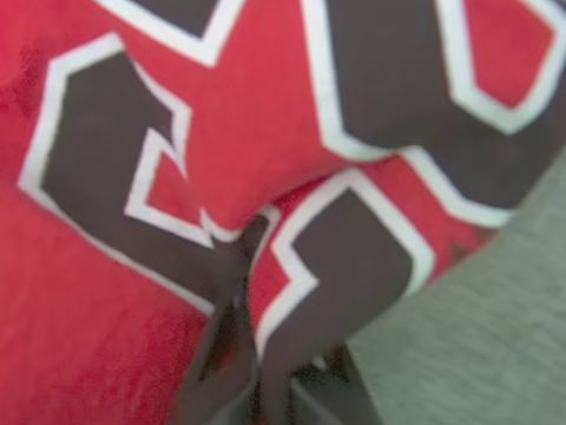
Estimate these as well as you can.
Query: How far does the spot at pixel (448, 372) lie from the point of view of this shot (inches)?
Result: About 4 inches.
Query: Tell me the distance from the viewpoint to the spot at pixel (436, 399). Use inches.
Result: 4 inches or so.
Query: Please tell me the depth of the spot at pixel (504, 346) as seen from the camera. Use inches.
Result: Its depth is about 4 inches.
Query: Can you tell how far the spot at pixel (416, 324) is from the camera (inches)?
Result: The spot at pixel (416, 324) sits about 4 inches away.
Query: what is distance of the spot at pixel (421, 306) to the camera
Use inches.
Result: It's roughly 4 inches from the lens.
